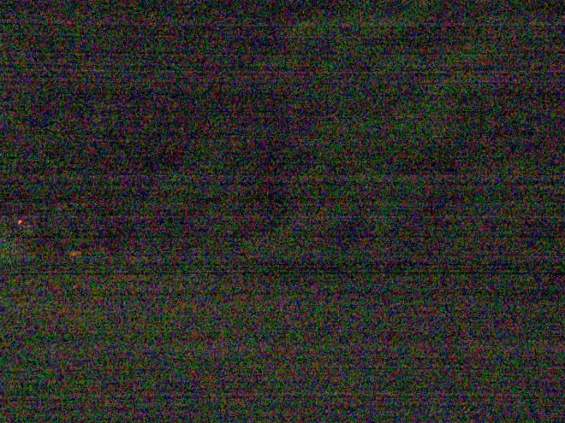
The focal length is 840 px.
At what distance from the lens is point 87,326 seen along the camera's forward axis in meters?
10.9

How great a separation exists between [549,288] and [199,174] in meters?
6.76

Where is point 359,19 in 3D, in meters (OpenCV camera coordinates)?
(0.82, -1.96, 8.85)

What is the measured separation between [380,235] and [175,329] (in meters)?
2.60

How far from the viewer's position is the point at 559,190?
6794 millimetres

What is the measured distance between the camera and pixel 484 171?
7558 millimetres

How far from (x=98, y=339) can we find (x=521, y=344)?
17.5 ft

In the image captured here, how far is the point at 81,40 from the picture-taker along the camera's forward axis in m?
12.7

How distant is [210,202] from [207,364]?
553 cm

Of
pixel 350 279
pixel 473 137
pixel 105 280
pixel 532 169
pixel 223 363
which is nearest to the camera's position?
pixel 532 169

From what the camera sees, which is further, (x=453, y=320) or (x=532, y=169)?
(x=453, y=320)

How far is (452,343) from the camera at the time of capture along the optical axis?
24.5 feet

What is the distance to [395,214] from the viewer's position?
848cm

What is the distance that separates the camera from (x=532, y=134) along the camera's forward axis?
24.1 ft

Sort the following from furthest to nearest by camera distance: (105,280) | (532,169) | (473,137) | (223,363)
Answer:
(105,280), (223,363), (473,137), (532,169)

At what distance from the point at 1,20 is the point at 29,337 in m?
6.39

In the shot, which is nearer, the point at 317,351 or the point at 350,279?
the point at 317,351

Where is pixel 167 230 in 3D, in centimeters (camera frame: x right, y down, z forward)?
(-183, 30, 1377)

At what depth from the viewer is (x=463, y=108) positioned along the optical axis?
8055 mm

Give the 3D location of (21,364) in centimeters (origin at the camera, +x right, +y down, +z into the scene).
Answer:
(-273, 156, 916)

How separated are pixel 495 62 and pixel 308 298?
350cm

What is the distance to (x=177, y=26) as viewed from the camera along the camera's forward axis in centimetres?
1318

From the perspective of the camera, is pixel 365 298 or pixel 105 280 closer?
pixel 365 298
